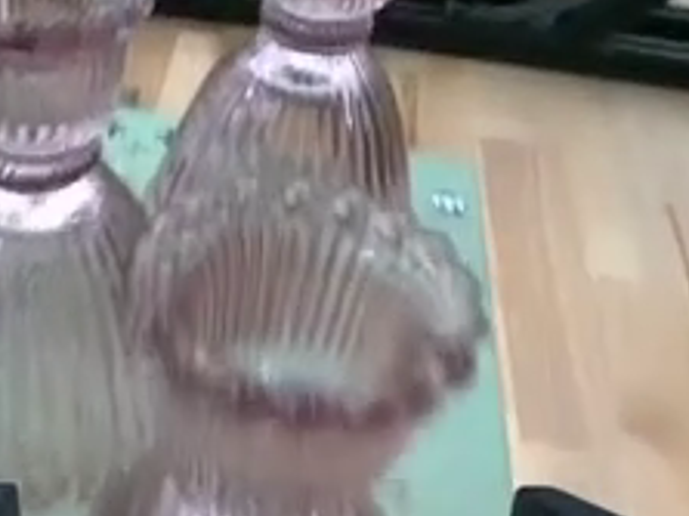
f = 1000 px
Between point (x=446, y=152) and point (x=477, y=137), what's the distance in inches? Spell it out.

One inch.

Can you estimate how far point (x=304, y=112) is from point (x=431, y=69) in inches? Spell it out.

Sixteen inches.

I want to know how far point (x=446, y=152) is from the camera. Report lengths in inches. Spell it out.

Twenty-two inches.

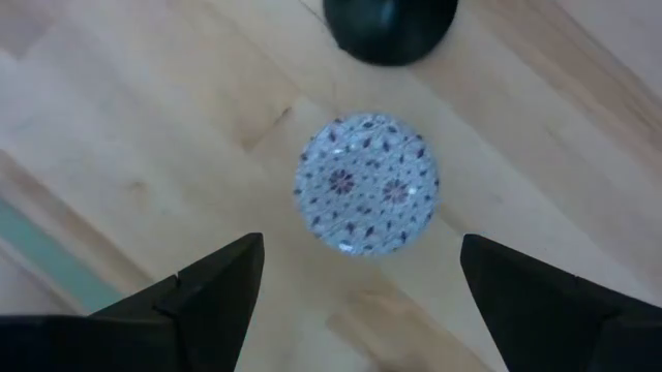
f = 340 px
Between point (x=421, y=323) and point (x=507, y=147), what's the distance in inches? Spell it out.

Four inches.

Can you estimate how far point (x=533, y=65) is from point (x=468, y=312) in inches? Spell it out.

Five inches.

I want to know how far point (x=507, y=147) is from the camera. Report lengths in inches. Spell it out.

Seven inches.

